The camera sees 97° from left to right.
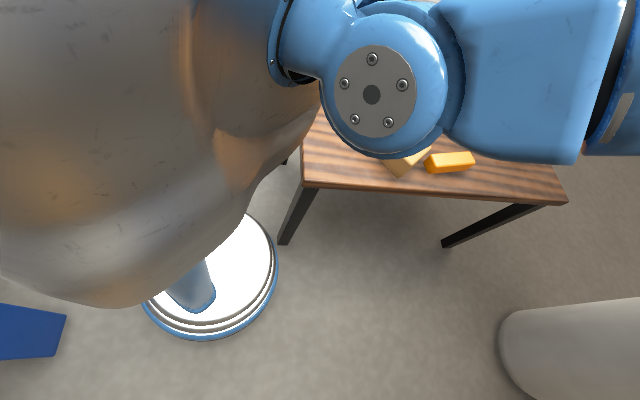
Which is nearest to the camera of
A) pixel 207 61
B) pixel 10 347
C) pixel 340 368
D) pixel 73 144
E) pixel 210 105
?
pixel 73 144

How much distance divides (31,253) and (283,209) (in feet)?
4.950

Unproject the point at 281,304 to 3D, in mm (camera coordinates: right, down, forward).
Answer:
(-199, 539, 1465)

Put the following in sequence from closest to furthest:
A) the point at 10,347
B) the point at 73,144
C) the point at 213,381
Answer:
the point at 73,144 < the point at 10,347 < the point at 213,381

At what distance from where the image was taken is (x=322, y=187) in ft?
3.187

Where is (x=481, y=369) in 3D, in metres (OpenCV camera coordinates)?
(0.911, 0.956, 1.602)

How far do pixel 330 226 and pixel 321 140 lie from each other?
818 mm

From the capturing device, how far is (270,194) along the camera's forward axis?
172.4 centimetres

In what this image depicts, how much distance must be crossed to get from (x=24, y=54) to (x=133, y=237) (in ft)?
0.496

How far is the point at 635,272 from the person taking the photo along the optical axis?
2.307 meters

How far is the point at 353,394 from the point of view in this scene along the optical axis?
137.4cm

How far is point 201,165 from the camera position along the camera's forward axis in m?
0.247

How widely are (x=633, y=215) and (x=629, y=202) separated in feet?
0.489

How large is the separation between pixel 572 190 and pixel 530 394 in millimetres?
1898

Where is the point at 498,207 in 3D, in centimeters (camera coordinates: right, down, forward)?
(138.9, 5.8, 220.8)

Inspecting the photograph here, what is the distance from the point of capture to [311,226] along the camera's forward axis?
1.705 meters

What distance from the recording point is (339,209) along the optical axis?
1810 mm

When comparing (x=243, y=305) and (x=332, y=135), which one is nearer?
(x=332, y=135)

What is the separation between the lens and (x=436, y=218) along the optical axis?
6.538 ft

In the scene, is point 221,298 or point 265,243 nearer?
point 221,298

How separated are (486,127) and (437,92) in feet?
0.131

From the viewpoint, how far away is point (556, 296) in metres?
1.977

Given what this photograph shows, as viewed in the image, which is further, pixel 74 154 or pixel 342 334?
pixel 342 334
